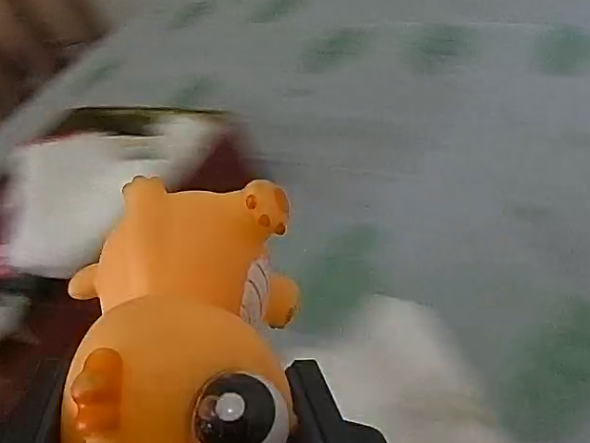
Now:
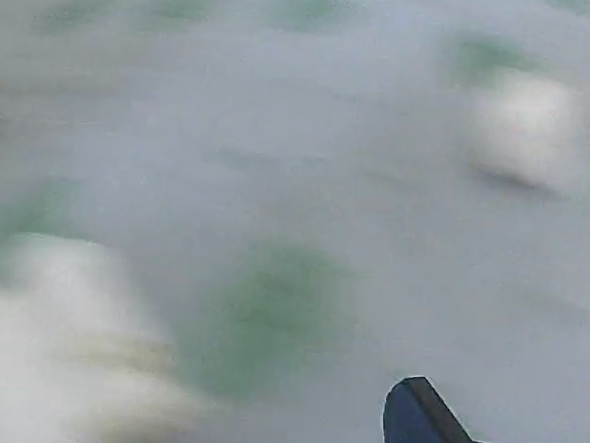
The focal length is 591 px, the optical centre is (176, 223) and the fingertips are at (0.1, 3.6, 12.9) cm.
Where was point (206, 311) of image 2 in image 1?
[513, 364]
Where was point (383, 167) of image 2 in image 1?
out of view
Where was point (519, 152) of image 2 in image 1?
out of view
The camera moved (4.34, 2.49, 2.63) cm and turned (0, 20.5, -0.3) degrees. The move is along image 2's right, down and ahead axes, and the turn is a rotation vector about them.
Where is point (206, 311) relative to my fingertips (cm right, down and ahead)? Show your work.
Same point in image 1: (513, 364)
Lens distortion: too large to triangulate
Depth by eye ≈ 21.2 cm
Right of the camera = (x − centre x) × depth ÷ focal length = (206 − 176) × 21.2 ÷ 591 = 1.1 cm
Down from the camera = (y − centre y) × depth ÷ focal length = (311 − 223) × 21.2 ÷ 591 = 3.2 cm
From the fingertips = (right, down, depth) − fingertips = (1.1, 3.2, 21.2) − (0.1, 3.6, 12.9) = (1.0, -0.4, 8.3) cm
Would the fingertips close on that exact spot? no
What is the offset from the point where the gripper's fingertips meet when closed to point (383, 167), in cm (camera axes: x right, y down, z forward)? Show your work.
Same point in image 1: out of view, so can't triangulate
Depth by eye ≈ 24.5 cm
Right of the camera ≈ 9.0 cm
Down from the camera ≈ -2.4 cm
From the fingertips = (right, down, depth) − fingertips = (9.0, -2.4, 24.5) − (0.1, 3.6, 12.9) = (8.9, -6.0, 11.6) cm
Would the fingertips close on that exact spot? no
